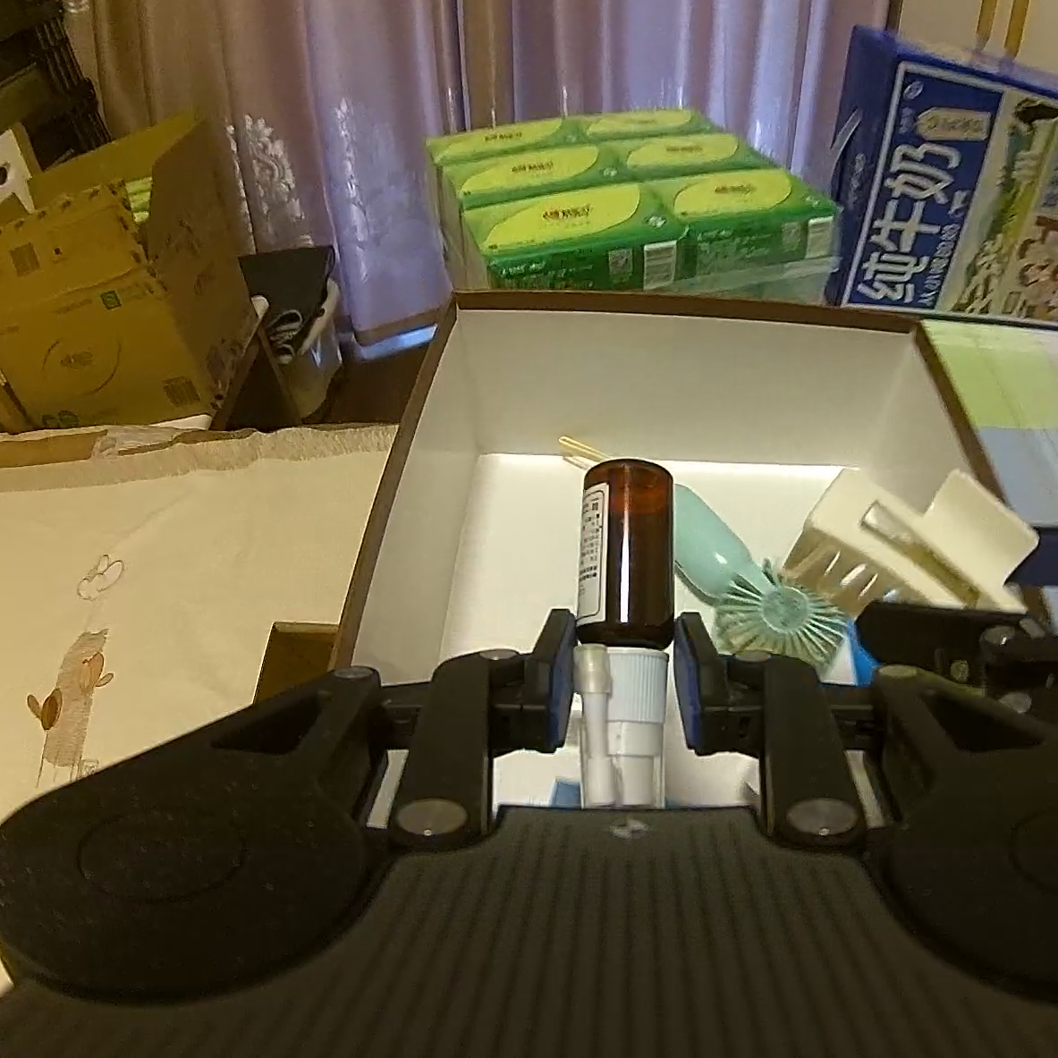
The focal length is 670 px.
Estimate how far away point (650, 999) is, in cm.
3.8
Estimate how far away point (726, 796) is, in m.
0.259
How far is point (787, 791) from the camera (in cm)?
6.5
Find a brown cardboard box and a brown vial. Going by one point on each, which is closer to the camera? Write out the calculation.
Brown cardboard box: at (105, 317), depth ~ 70.2 cm
Brown vial: at (627, 511), depth ~ 15.2 cm
Depths: 15.2 < 70.2
Answer: brown vial
